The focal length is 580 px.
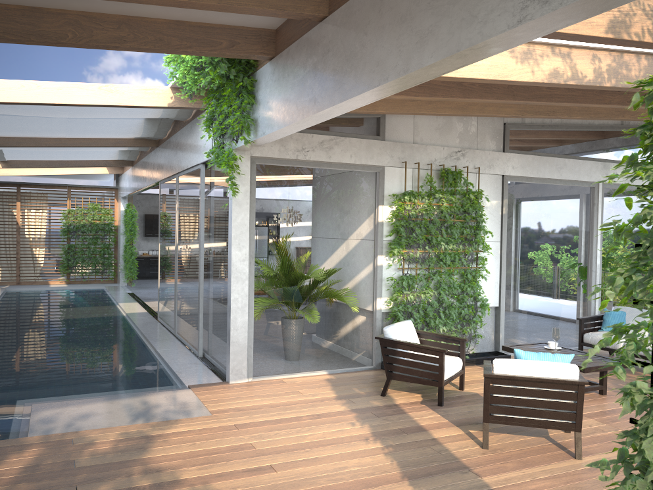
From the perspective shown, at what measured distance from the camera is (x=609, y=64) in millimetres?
6089

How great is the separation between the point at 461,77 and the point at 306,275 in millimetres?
3073

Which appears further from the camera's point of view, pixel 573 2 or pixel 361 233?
pixel 361 233

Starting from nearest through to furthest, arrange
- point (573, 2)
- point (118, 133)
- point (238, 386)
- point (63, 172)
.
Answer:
point (573, 2) → point (238, 386) → point (118, 133) → point (63, 172)

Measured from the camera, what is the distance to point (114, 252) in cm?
1899

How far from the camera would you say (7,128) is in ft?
31.2

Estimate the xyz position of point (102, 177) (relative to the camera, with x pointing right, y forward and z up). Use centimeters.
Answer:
(-716, 1873, 215)

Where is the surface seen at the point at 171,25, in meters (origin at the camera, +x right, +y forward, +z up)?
(-1.35, 5.08, 1.90)

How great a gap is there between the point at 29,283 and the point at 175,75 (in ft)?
44.7

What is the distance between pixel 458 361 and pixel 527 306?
8.99 feet

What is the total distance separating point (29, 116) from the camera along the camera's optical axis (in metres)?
9.10

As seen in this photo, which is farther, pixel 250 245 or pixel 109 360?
pixel 109 360

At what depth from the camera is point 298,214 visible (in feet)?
23.4

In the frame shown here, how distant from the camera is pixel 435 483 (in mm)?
4176

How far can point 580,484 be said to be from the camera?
13.8ft

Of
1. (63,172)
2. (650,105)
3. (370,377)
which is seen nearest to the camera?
(650,105)

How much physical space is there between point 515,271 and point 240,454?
214 inches

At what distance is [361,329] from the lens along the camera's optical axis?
7.55 m

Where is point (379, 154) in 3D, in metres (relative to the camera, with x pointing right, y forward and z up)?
(0.68, 7.52, 1.16)

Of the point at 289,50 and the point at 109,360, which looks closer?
the point at 289,50

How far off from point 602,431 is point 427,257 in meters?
3.09

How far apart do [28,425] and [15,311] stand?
832 cm

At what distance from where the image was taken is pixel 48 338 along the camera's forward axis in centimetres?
978
